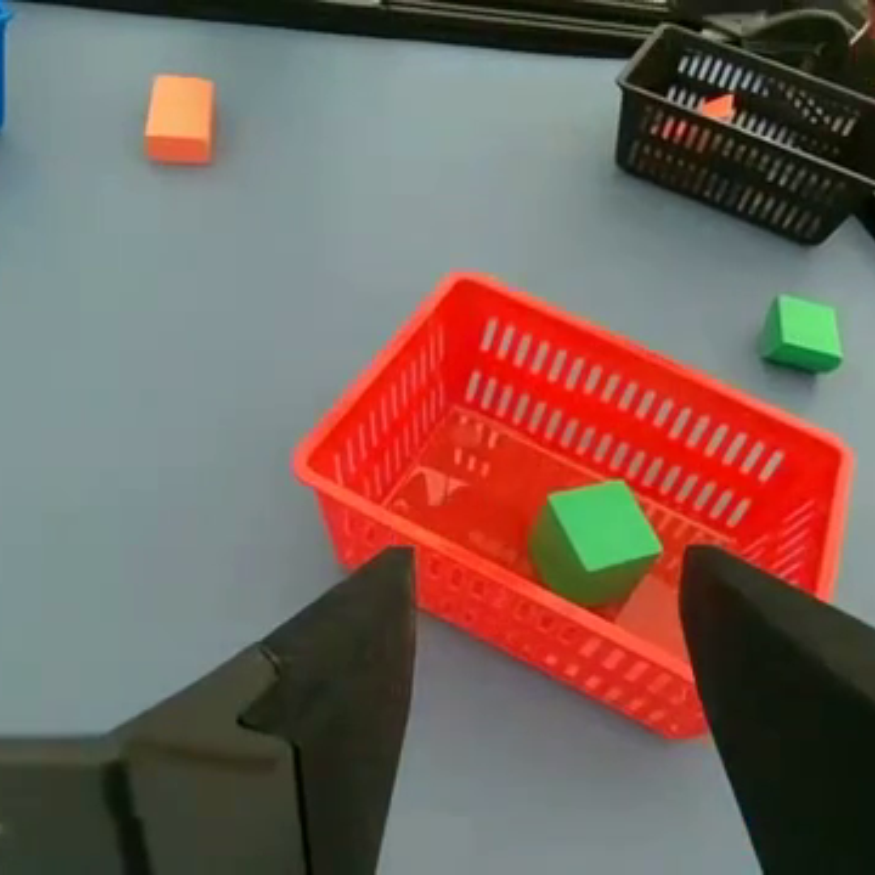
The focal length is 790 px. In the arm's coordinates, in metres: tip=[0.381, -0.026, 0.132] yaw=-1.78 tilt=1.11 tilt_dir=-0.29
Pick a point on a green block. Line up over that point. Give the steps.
Green block: at (596, 548)
Where the gripper would land: (425, 854)
Error right in the image ~ 0.047 m
Error up in the image ~ 0.085 m
Image right, in the arm's axes = (cos(yaw), sin(yaw)) = (cos(-1.78), sin(-1.78)) = (-0.208, -0.978)
Image up, in the arm's axes = (-sin(yaw), cos(yaw)) = (0.978, -0.208)
Move = error right * image right + error up * image up = 0.047 * (-0.208, -0.978) + 0.085 * (0.978, -0.208) = (0.073, -0.064) m
Goal = tip + move = (0.381, -0.026) + (0.073, -0.064) = (0.454, -0.090) m
Length of the move = sqrt(0.073**2 + (-0.064)**2) = 0.097 m
Lined up already (within 0.02 m)? 0.097 >= 0.02, so no
